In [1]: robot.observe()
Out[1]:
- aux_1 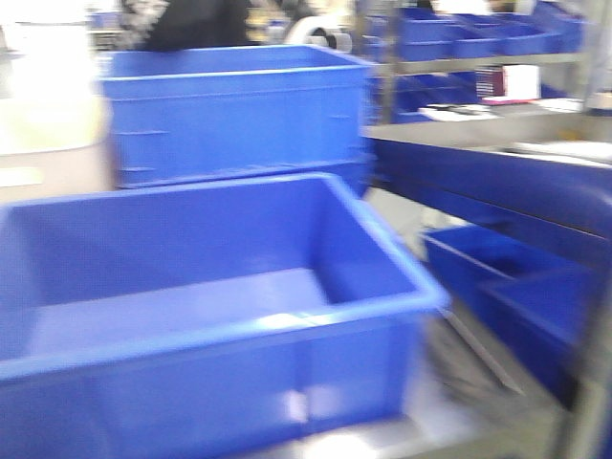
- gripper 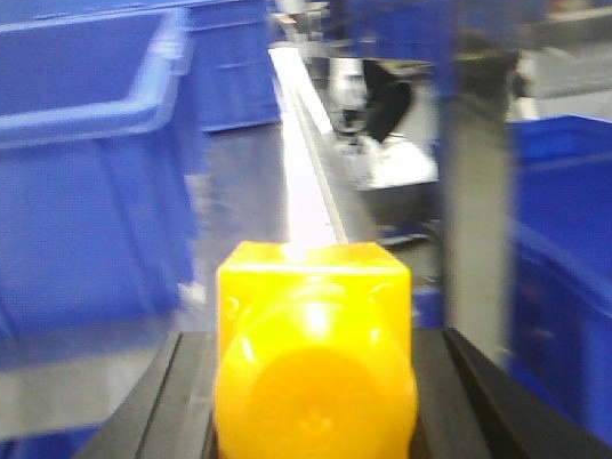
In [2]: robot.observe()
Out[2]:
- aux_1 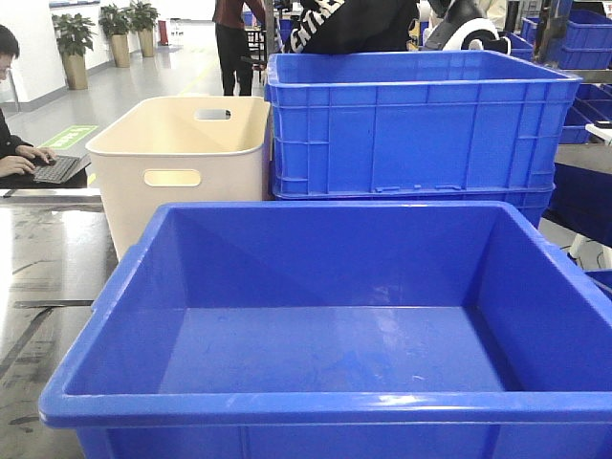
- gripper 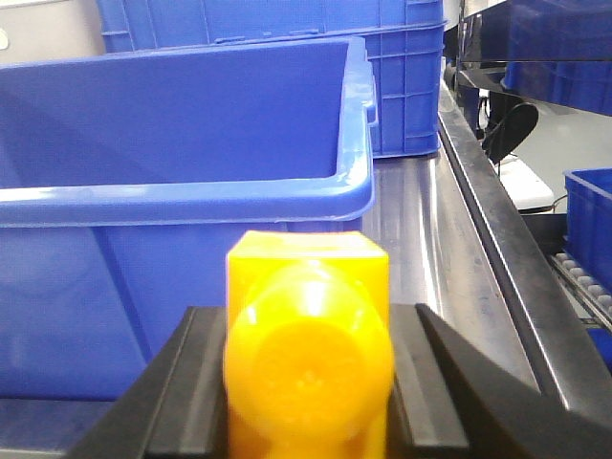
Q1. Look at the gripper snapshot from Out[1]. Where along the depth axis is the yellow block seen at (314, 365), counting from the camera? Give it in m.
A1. about 0.078 meters

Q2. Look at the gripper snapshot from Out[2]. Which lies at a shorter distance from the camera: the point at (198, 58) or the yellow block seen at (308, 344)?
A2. the yellow block seen at (308, 344)

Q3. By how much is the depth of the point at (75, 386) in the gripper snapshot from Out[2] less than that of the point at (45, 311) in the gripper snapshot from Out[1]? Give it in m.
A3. 0.101 meters

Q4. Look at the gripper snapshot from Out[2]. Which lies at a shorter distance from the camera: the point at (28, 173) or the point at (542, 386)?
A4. the point at (542, 386)

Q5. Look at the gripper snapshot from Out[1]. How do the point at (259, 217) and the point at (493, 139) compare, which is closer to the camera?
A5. the point at (493, 139)

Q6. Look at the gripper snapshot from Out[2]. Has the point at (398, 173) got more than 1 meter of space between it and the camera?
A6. no

